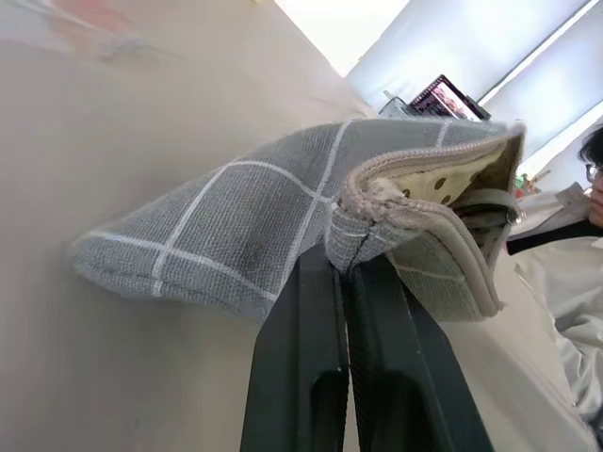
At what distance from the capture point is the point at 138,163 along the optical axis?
0.487ft

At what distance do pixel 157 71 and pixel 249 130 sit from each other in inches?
2.51

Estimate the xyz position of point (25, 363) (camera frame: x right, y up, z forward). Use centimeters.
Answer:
(-5.9, -2.9, 7.9)

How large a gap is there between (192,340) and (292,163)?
7.2cm

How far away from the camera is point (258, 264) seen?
0.116m

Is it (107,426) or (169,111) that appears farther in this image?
(169,111)

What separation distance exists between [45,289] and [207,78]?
0.204 meters

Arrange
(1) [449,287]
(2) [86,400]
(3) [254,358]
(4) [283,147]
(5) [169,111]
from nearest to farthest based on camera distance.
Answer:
(3) [254,358] → (2) [86,400] → (1) [449,287] → (4) [283,147] → (5) [169,111]

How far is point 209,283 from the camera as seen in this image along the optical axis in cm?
11.0

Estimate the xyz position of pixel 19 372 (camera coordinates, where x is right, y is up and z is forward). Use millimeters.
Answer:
(-59, -30, 77)

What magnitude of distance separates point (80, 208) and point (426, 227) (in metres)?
0.103

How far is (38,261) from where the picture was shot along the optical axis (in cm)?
9.7

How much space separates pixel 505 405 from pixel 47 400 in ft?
0.792

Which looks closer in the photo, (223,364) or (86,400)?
(86,400)

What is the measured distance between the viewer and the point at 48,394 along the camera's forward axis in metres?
0.078

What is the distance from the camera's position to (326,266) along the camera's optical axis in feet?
0.246

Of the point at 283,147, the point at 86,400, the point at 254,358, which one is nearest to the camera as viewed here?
the point at 254,358

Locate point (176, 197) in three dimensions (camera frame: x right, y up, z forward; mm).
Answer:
(-41, 10, 123)

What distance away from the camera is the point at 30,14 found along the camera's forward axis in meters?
0.171

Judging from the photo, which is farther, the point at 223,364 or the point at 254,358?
the point at 223,364

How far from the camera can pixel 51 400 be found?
78 mm

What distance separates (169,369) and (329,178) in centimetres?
8.3

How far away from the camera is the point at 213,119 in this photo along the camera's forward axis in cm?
22.2
